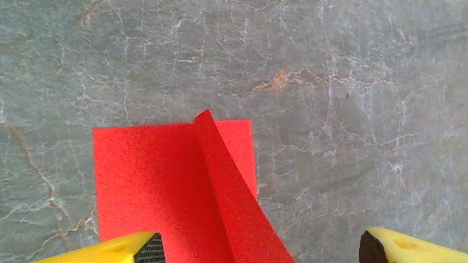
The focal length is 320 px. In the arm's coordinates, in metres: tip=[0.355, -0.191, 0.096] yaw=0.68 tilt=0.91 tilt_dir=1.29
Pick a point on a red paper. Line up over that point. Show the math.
Red paper: pixel (179, 182)
Spot straight below the gripper: (133, 203)
Gap right in the image ≈ 0.023 m
Gap up in the image ≈ 0.007 m
Image right, in the arm's axes = (cos(yaw), sin(yaw)) = (cos(0.68), sin(0.68)) = (0.778, 0.629)
Image up, in the arm's axes = (-sin(yaw), cos(yaw)) = (-0.629, 0.778)
Move = gap right * image right + gap up * image up = 0.023 * (0.778, 0.629) + 0.007 * (-0.629, 0.778) = (0.013, 0.020) m
Goal = tip + move = (0.355, -0.191) + (0.013, 0.020) = (0.368, -0.171) m
Distance to move = sqrt(0.013^2 + 0.020^2) = 0.024 m
Lined up to begin with (within 0.02 m)? 0.024 >= 0.02, so no
